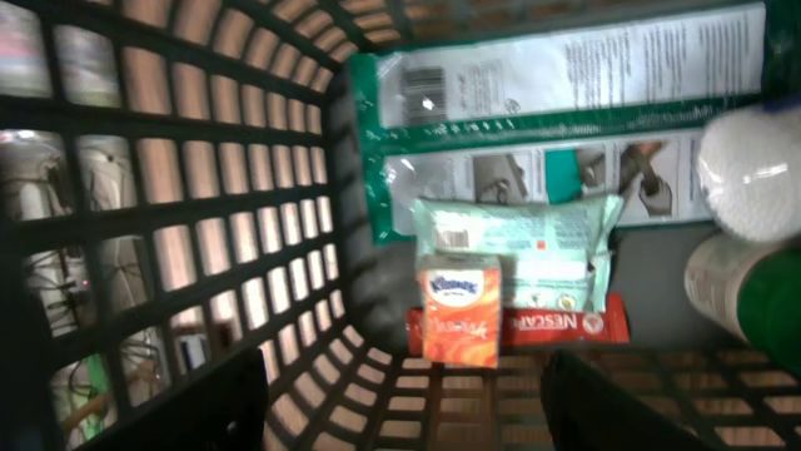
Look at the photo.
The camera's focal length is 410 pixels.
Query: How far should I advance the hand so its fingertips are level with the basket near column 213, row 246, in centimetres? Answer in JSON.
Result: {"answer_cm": 9.4}
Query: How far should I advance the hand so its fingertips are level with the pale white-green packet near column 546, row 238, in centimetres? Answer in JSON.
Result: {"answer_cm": 16.4}
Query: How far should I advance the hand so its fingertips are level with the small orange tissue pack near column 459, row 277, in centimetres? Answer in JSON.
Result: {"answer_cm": 14.5}
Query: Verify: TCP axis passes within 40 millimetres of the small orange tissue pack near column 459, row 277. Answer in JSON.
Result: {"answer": false}
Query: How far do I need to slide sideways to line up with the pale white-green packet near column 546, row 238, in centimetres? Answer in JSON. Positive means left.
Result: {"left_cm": -9.3}
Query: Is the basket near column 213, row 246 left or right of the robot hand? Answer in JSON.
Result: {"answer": "left"}
